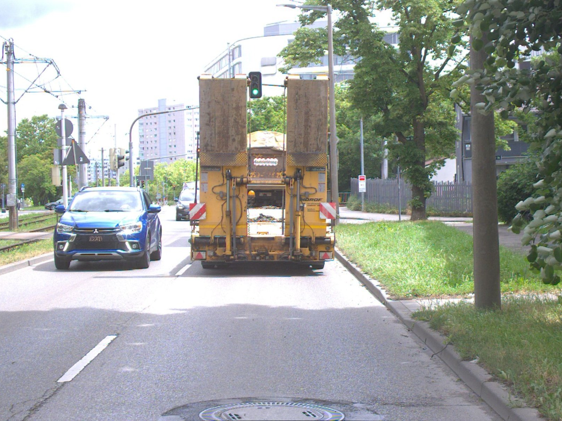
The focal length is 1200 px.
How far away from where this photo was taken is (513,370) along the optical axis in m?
8.91

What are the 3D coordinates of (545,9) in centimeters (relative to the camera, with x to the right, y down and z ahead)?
(214, -162, 970)

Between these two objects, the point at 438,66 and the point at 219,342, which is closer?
the point at 219,342

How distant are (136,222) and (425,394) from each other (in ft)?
48.2

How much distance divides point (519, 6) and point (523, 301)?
3847 mm

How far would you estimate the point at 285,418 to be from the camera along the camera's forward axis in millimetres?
8020

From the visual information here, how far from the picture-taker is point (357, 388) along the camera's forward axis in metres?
9.18

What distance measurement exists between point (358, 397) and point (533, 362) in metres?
1.42

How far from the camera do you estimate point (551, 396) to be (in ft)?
25.2

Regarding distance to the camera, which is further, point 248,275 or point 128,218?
point 128,218

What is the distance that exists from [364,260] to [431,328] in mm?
10879

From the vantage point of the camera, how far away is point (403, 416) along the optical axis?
316 inches

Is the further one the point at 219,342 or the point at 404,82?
the point at 404,82

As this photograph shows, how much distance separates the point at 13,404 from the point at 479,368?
11.7 feet

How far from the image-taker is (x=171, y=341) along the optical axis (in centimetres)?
1208

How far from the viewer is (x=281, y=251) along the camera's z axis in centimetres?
2073

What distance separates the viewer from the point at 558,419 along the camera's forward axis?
7114 millimetres

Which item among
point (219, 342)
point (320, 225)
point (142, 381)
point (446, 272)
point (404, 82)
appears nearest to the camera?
point (142, 381)

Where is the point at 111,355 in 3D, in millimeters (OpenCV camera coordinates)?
(-1558, 1330, 11107)

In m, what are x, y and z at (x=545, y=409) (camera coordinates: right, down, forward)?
(1.65, 1.24, 7.52)

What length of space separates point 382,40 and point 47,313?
98.4 ft

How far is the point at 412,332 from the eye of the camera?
1288 centimetres

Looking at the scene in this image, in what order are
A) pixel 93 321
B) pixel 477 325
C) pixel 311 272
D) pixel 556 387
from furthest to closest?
pixel 311 272 > pixel 93 321 > pixel 477 325 > pixel 556 387
